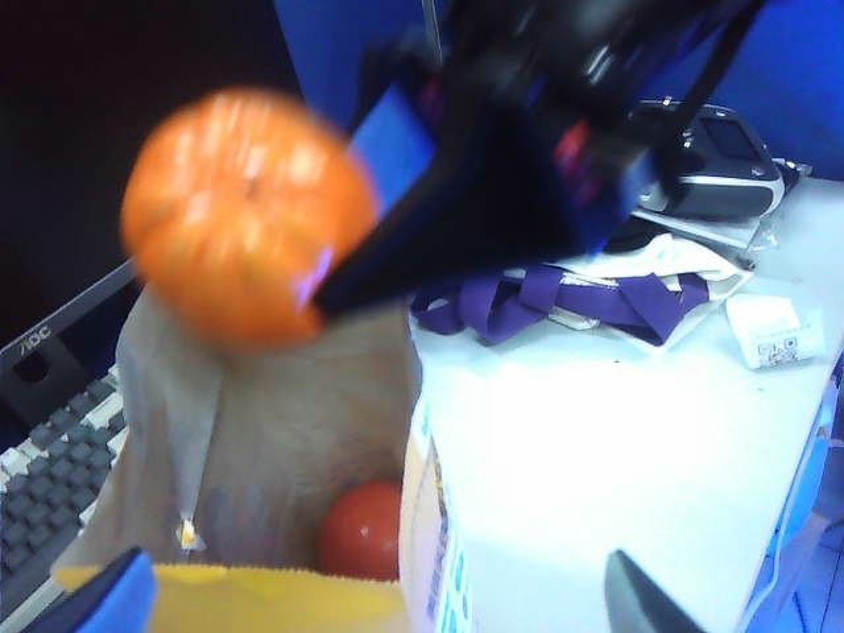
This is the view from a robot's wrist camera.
finger-to-smaller red round fruit at pixel (363, 528) gap ... 28 centimeters
